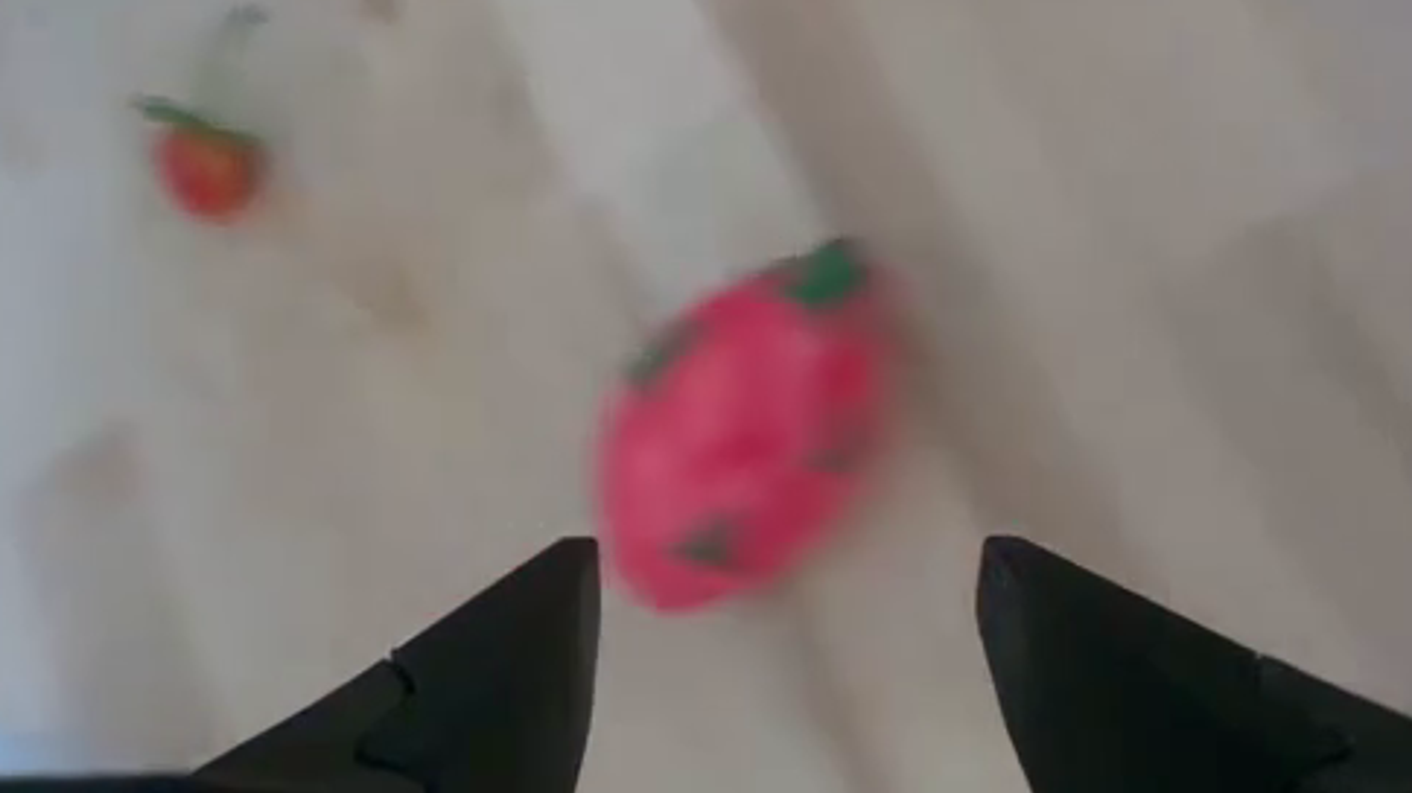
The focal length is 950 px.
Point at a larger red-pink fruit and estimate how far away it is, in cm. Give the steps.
Pixel: (739, 459)
Endpoints: (662, 331), (839, 520)
Apparent span = √((839 - 662)² + (520 - 331)²) = 259 px
Actual span ≈ 4.6 cm
Distance from the camera = focal length · actual span / apparent span = 950 · 4.6 / 259 = 16.9 cm
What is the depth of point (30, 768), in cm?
24.9
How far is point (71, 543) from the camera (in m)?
0.255
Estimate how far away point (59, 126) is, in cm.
27.8
